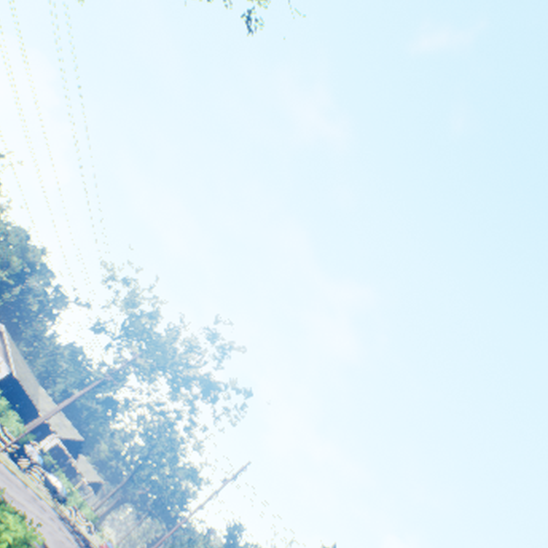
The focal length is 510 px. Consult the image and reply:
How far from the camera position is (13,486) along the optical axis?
27.5 metres

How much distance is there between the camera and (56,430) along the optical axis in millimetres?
59138

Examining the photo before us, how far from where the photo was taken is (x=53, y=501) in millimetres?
49003

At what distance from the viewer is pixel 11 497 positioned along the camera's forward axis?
23.7 meters

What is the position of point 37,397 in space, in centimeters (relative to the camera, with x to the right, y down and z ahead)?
(-2997, 1600, 6154)

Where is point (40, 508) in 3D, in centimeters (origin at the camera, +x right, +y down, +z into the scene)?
(-1602, 1625, 3236)

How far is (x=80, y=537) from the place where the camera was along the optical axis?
155 ft

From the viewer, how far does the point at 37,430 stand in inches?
2563

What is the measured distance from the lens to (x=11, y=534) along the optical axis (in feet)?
19.6

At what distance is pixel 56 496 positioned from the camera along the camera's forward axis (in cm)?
5205

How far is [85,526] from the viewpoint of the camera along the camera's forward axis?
64.9 meters

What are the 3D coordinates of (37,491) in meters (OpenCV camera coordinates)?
(-19.24, 17.84, 38.51)
